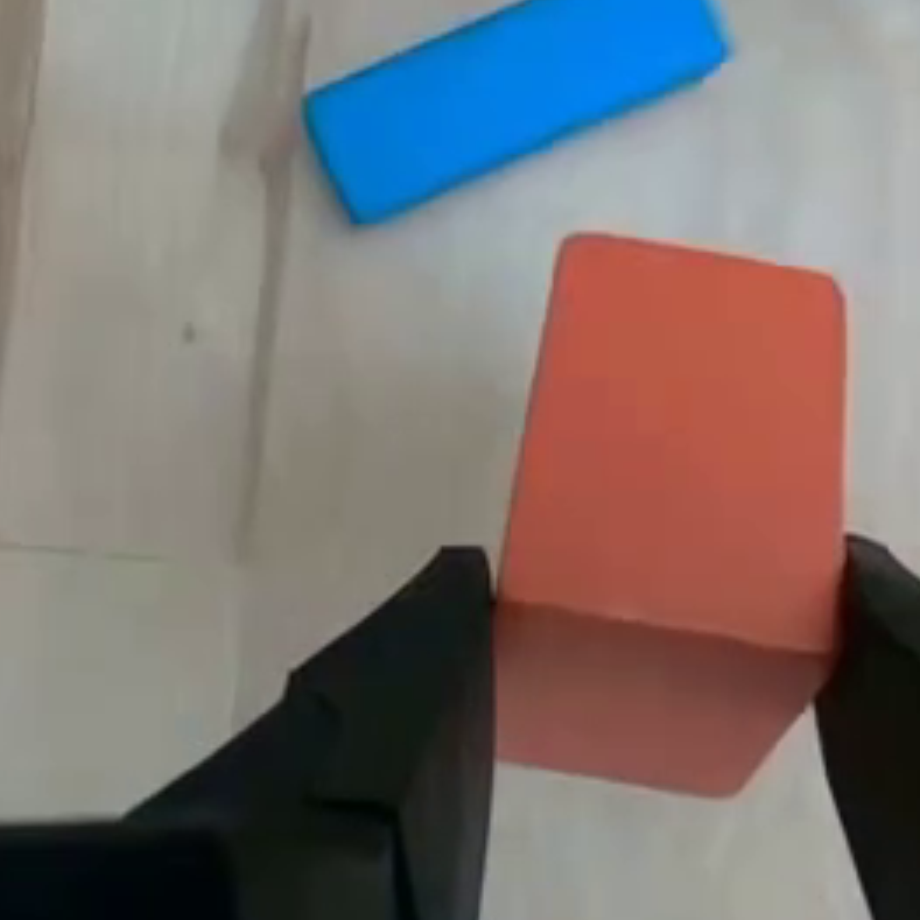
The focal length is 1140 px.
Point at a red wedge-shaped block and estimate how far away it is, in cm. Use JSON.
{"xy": [676, 480], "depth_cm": 9.7}
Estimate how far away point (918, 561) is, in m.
0.228
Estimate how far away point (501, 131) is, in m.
0.201
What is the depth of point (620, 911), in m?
0.222
